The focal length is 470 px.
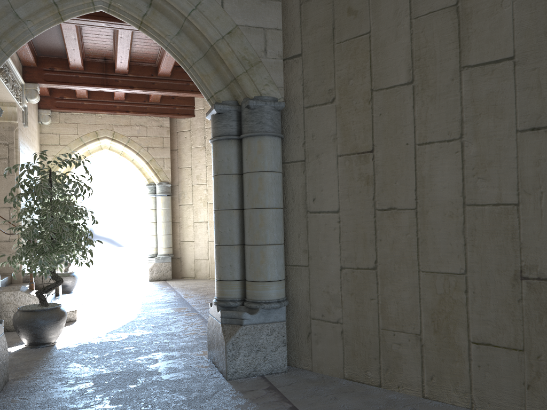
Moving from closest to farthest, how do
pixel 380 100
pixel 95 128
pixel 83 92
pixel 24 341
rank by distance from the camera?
pixel 380 100
pixel 24 341
pixel 83 92
pixel 95 128

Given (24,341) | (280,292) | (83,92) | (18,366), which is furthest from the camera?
(83,92)

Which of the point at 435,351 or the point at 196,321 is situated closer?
the point at 435,351

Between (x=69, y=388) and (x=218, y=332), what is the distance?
37.0 inches

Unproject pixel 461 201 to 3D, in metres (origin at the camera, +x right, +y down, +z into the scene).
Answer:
(0.94, -0.13, 2.37)

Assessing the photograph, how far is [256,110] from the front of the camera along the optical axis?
9.80 ft

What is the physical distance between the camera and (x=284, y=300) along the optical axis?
3073 millimetres

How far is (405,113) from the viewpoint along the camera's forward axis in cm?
257

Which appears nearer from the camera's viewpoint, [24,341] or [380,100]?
[380,100]

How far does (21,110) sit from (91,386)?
4.69 m

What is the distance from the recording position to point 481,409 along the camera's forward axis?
2.33m

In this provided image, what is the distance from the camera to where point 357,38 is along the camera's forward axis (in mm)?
2764

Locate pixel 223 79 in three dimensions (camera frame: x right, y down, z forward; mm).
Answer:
(-328, -960, 3073)

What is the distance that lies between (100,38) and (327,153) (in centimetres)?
434

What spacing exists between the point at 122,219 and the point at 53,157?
2.41 m

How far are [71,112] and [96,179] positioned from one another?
2141 mm

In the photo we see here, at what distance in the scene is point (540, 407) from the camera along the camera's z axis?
7.06 feet

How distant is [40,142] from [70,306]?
3886 mm

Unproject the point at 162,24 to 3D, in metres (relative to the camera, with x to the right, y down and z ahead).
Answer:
(-0.70, -1.27, 2.97)

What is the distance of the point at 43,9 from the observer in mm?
2741

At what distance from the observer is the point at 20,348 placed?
384cm

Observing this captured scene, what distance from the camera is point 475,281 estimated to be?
2.34 meters
